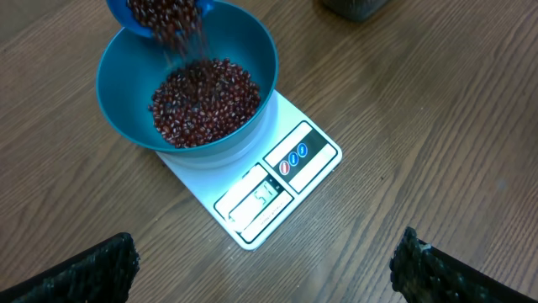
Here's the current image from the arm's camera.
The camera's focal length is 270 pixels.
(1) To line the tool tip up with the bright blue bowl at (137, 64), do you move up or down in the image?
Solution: up
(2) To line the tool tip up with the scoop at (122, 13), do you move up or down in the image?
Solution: up
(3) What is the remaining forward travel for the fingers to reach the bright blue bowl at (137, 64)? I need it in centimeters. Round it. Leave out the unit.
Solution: 23
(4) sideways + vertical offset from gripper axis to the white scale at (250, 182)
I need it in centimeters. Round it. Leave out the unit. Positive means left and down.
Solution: 2, 9
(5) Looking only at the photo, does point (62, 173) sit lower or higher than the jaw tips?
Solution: higher
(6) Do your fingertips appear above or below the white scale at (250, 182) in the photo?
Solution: below
